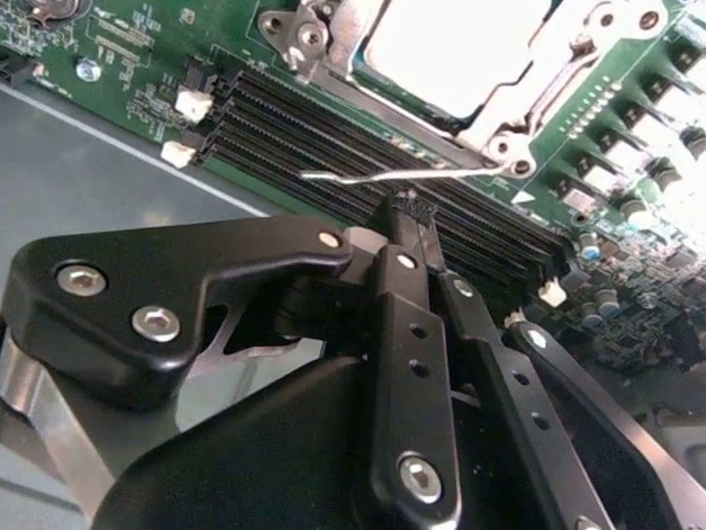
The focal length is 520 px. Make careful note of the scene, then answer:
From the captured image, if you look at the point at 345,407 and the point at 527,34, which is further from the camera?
the point at 527,34

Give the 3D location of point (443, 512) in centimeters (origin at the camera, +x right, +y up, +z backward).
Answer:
(1.1, -2.9, -6.1)

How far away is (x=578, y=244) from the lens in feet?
0.629

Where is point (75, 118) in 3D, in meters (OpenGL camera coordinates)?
(-0.100, 0.053, -0.185)

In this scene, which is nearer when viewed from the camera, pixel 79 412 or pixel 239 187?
pixel 79 412

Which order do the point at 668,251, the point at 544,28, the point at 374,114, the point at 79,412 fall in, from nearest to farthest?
the point at 79,412 < the point at 544,28 < the point at 374,114 < the point at 668,251

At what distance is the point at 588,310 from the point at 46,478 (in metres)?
0.193

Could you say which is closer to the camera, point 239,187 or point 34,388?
point 34,388

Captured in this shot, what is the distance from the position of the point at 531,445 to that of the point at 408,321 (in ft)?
0.096

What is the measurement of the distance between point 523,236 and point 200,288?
0.143m

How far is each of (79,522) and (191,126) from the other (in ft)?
0.404

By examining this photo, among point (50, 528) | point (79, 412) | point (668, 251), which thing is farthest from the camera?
point (668, 251)

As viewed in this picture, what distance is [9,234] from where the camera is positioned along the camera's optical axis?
0.147 meters

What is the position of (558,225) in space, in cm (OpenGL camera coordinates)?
(7.7, 1.5, -19.2)

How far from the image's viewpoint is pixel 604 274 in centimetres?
20.3

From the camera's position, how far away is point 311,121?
176mm

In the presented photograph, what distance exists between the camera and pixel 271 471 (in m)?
0.064

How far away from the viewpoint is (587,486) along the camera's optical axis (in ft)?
0.242

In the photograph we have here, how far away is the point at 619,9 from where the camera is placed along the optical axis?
0.137 metres

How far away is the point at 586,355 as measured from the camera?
23.5 cm

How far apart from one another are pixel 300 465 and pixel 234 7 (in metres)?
0.142

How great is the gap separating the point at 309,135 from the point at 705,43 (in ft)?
0.403

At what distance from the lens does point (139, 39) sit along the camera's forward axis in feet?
0.553
